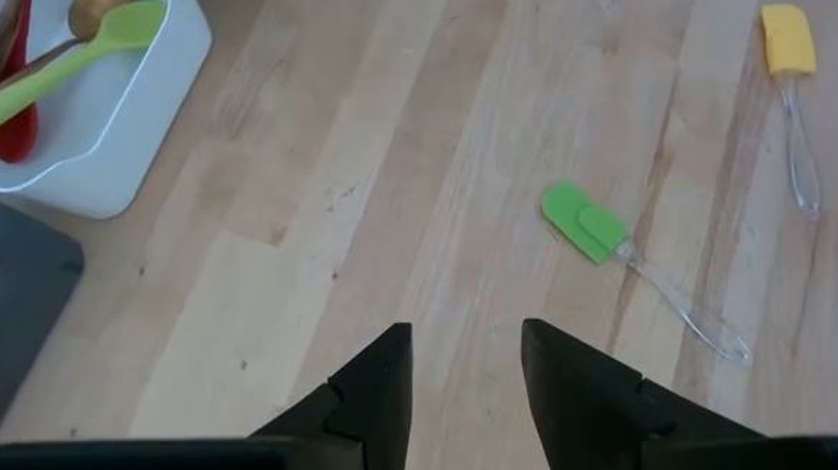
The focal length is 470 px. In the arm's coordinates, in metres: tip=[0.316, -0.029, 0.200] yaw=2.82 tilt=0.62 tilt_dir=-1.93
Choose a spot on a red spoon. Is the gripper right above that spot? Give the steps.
Red spoon: at (12, 136)
Spot straight below the gripper: (426, 367)
Offset right in the image ≈ -0.305 m
Offset up in the image ≈ 0.164 m
Image right, in the arm's axes = (cos(yaw), sin(yaw)) = (cos(2.82), sin(2.82)) = (-0.949, 0.316)
Image up, in the arm's axes = (-sin(yaw), cos(yaw)) = (-0.316, -0.949)
Move = offset right × image right + offset up × image up = -0.305 × (-0.949, 0.316) + 0.164 × (-0.316, -0.949) = (0.238, -0.252) m
Goal = tip + move = (0.316, -0.029) + (0.238, -0.252) = (0.554, -0.281) m
Length of the move = √(0.238² + (-0.252)²) = 0.347 m
Lined up (within 0.02 m)? 0.347 ≥ 0.02, so no
